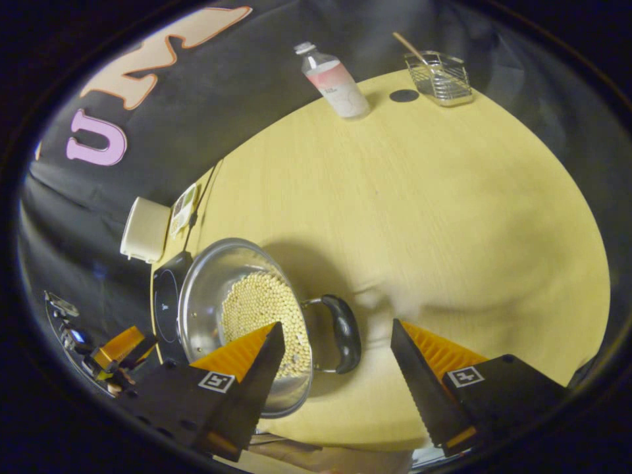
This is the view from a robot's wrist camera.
| larger camera distance the surface at (348, 124) or the surface at (469, 113) | The surface at (348, 124) |
| range to the surface at (296, 193) | 331 mm |
| the surface at (444, 143) range from camera | 218 mm |
| straight-line distance the surface at (296, 193) to the surface at (183, 205) | 461 mm |
